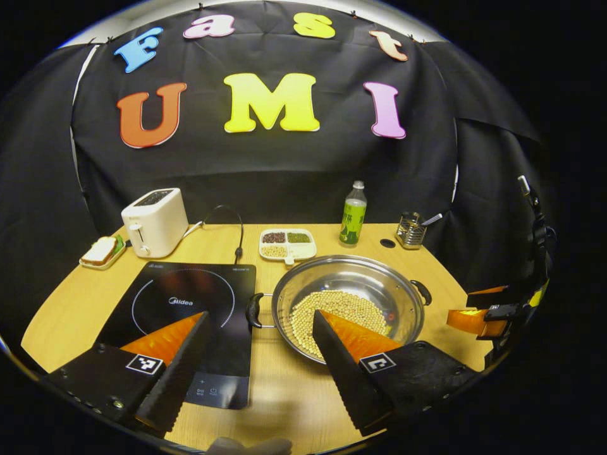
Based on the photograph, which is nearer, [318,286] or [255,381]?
[255,381]

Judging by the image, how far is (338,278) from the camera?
0.394 m

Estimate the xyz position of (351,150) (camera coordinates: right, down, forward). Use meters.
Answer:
(0.194, -0.333, 0.714)

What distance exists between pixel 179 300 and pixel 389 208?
0.822 metres

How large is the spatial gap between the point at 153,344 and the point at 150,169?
29.92 inches

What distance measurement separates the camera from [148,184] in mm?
583

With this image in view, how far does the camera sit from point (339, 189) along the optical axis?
773 mm

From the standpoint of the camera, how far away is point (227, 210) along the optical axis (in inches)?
28.08

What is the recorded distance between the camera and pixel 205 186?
0.656 meters

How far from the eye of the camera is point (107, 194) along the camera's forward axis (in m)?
0.533

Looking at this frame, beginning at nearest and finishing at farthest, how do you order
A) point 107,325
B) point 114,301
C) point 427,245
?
point 107,325 → point 114,301 → point 427,245

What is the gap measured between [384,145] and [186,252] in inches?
32.48

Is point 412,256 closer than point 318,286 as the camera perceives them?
No

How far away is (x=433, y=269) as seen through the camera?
47.9 centimetres

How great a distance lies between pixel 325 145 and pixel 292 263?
0.504m

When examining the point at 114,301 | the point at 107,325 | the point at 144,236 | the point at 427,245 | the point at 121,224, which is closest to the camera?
the point at 107,325

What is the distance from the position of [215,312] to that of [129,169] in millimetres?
716

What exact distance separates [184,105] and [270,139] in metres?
0.361

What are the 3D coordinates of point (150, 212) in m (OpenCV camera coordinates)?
(-0.361, -0.045, 0.379)

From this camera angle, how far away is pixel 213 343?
218 mm

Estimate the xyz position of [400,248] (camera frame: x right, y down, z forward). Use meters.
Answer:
(0.301, 0.070, 0.569)

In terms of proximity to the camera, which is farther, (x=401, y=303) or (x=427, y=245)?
(x=427, y=245)

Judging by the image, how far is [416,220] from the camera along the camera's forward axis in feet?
1.857
